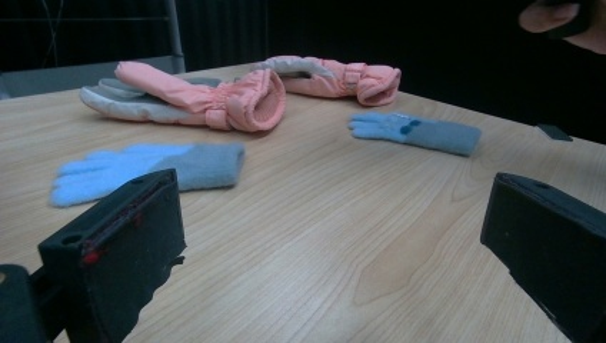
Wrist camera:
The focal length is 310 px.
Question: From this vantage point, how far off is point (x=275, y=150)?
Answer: Roughly 29.3 cm

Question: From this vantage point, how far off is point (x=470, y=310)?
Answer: Roughly 15.3 cm

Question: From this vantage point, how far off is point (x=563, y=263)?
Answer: Roughly 6.4 cm

